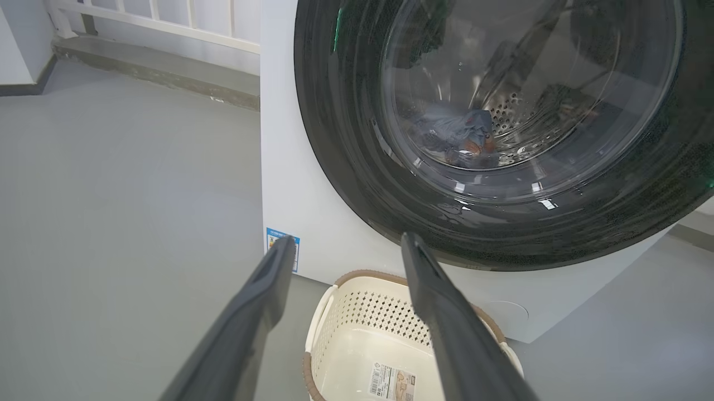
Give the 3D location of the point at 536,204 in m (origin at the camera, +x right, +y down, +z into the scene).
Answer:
(0.230, 0.016, 0.337)

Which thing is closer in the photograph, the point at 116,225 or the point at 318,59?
the point at 318,59

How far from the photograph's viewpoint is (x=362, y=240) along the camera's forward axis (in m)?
0.441

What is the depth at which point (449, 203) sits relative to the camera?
362mm

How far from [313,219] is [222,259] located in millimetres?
244

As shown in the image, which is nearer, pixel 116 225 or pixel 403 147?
pixel 403 147

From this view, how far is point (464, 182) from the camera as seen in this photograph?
37.0 centimetres

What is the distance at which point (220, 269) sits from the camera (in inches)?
20.74

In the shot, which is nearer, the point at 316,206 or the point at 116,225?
the point at 316,206

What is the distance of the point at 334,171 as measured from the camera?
0.339 m

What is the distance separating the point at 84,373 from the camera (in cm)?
35.5

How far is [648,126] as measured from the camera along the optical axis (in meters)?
0.255

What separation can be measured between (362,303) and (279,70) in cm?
38.8

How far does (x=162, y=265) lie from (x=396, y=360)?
46.5 cm

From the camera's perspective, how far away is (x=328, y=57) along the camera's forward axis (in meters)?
0.271

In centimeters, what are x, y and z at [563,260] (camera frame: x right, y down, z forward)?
(26.1, 8.6, 33.1)

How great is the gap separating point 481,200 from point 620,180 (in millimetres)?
147

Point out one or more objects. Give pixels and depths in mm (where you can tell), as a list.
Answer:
- steel drum (519, 112)
- clothes (460, 131): 392 mm
